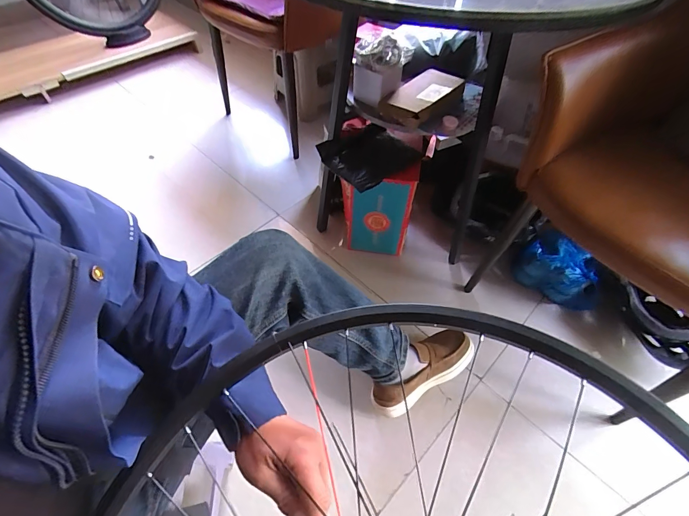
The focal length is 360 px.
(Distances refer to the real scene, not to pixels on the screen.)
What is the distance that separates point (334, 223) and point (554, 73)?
0.691 metres

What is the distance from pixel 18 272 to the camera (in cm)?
19.4

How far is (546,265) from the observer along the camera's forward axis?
919 millimetres

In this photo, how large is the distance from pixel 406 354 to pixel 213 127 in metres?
1.347

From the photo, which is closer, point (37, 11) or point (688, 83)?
point (688, 83)

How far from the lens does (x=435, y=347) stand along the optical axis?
799 millimetres

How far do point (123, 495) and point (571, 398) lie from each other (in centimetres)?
86.6

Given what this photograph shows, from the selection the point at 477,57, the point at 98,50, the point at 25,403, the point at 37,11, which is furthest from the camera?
the point at 98,50

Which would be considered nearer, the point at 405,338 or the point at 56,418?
the point at 56,418

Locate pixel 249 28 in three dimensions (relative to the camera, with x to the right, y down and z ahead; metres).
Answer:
(-0.277, -0.673, 1.042)

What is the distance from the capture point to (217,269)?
511 millimetres

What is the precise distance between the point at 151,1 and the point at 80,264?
216.4cm

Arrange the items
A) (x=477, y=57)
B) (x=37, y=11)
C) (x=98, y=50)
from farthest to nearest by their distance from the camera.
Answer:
(x=98, y=50), (x=37, y=11), (x=477, y=57)

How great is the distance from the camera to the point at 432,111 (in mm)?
778

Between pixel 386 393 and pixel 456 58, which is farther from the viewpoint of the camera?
pixel 456 58

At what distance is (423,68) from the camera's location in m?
0.794

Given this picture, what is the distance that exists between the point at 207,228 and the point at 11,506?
1.101m

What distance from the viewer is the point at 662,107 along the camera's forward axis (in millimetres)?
678

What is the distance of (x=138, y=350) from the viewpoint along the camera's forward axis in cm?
40.6

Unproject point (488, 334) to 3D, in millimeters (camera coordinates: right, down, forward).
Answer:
(144, 76, 355)

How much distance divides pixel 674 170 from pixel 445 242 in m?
0.590

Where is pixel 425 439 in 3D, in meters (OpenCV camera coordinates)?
(0.178, 0.397, 0.778)

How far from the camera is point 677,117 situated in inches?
26.94
